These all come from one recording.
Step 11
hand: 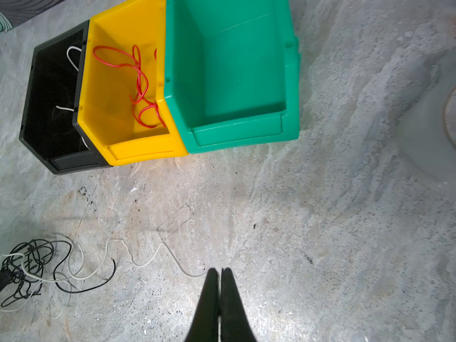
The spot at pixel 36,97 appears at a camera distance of 27.0 centimetres.
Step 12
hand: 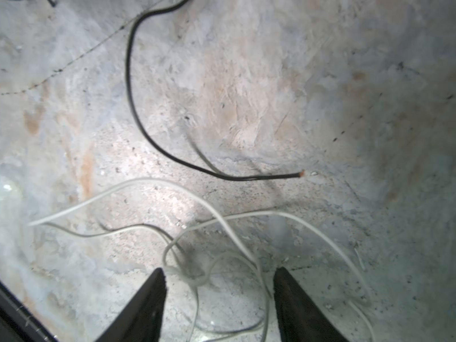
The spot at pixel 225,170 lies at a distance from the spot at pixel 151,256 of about 6.4 centimetres.
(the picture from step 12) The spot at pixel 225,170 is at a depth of 9.9 centimetres.
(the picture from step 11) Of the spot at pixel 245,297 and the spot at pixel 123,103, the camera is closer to the spot at pixel 245,297.
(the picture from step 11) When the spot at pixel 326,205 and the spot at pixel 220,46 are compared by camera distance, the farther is the spot at pixel 220,46.
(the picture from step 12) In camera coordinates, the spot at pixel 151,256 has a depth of 10.9 centimetres.
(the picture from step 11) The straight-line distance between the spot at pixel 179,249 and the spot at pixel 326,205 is 17.3 centimetres.
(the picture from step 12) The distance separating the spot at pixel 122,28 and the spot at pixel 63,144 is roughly 6.7 centimetres.
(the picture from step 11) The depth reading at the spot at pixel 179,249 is 23.8 centimetres.
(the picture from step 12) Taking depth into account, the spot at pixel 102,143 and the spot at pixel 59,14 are 6.5 centimetres apart.
